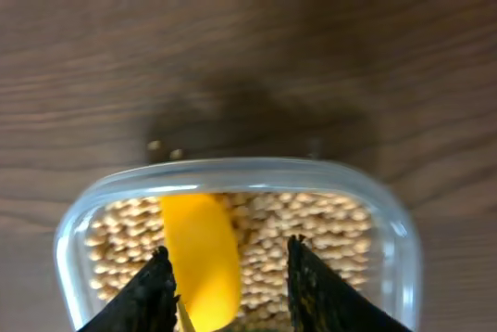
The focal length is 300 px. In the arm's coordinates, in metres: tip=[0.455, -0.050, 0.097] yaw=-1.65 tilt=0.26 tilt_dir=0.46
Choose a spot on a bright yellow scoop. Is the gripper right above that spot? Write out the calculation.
Bright yellow scoop: at (201, 244)
Spot straight below the gripper: (236, 212)
Error right in the image ≈ -0.012 m
Error up in the image ≈ -0.004 m
Image right, in the arm's axes = (cos(yaw), sin(yaw)) = (cos(-1.65), sin(-1.65)) = (-0.079, -0.997)
Image up, in the arm's axes = (-sin(yaw), cos(yaw)) = (0.997, -0.079)
Move = error right × image right + error up × image up = -0.012 × (-0.079, -0.997) + (-0.004) × (0.997, -0.079) = (-0.003, 0.012) m
Goal = tip + move = (0.455, -0.050) + (-0.003, 0.012) = (0.452, -0.038) m
Distance to move = √((-0.003)² + 0.012²) = 0.012 m
Lined up (within 0.02 m)? 0.012 < 0.02, so yes
